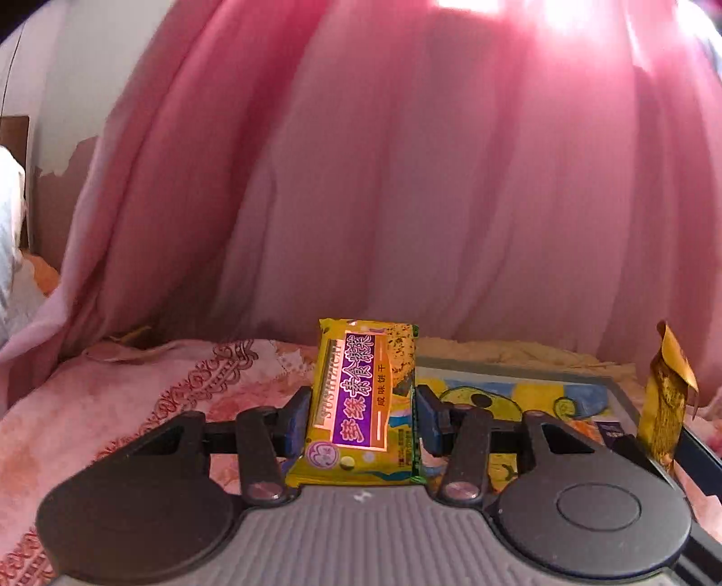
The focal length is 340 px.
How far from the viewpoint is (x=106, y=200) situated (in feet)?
0.84

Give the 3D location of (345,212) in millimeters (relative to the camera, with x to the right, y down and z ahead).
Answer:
(-23, -131, 424)

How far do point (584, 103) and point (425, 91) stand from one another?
8.83 inches

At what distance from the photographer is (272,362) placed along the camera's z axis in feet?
1.29

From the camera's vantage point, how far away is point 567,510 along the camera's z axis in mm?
47

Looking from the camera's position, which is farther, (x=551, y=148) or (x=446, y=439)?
(x=551, y=148)

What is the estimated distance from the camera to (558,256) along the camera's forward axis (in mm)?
415

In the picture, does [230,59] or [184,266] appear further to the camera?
[184,266]

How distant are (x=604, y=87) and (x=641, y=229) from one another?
0.23 meters

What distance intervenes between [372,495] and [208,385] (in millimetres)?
361

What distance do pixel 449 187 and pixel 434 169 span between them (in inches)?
1.30

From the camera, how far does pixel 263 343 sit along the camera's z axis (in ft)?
1.34

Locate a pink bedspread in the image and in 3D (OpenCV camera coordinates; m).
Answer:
(149, 397), at (-0.253, 0.101, 0.329)

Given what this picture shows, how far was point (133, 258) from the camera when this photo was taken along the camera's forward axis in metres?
0.35

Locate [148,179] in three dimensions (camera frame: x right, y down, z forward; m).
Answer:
(-0.243, -0.150, 0.299)

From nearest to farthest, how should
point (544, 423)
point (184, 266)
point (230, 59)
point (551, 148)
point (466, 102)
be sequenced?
point (544, 423) < point (230, 59) < point (551, 148) < point (466, 102) < point (184, 266)

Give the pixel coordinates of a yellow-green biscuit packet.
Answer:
(361, 401)

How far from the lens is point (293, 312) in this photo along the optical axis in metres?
0.48

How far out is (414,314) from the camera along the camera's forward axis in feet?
1.71
